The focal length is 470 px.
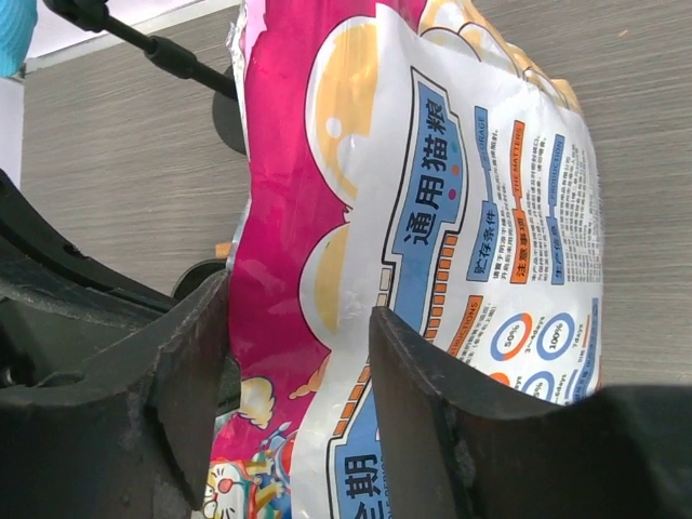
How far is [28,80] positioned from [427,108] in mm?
770

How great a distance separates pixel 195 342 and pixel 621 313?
347 mm

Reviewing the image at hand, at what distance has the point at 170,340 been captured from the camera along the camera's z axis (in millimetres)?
94

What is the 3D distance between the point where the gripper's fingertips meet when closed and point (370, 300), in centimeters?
2.3

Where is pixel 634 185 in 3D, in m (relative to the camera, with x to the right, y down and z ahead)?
(0.211, -0.054, 0.358)

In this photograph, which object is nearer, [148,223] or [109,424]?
[109,424]

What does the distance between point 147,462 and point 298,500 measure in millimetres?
107

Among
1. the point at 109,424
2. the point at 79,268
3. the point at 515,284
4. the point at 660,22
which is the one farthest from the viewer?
the point at 660,22

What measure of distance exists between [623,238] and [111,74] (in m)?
0.618

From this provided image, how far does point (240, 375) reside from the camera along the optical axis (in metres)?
0.141

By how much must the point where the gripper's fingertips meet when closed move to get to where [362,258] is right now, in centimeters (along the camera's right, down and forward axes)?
(2.0, -1.8, 0.1)

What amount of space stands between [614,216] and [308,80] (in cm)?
31.6

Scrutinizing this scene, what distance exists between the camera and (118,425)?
58 mm

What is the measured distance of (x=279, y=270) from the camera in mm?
136

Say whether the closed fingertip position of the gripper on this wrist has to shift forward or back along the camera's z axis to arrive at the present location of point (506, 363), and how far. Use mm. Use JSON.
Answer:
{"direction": "forward", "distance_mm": 69}

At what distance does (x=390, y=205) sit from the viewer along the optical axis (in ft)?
0.503

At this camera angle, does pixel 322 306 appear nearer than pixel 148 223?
Yes

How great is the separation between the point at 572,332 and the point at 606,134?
20.0 cm

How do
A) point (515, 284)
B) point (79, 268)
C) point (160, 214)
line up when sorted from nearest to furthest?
1. point (79, 268)
2. point (515, 284)
3. point (160, 214)

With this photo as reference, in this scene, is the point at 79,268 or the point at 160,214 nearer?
the point at 79,268

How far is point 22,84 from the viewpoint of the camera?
732mm

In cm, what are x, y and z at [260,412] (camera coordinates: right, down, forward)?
(-2.8, 4.9, 14.7)

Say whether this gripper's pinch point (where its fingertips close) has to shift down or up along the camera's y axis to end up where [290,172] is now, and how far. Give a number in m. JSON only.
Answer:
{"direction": "up", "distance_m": 0.042}

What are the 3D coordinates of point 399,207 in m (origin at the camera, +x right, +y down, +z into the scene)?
(0.017, -0.017, 0.156)

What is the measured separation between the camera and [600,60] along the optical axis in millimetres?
371

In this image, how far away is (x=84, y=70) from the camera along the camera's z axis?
0.625 meters

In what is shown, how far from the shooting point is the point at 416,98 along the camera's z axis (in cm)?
15.5
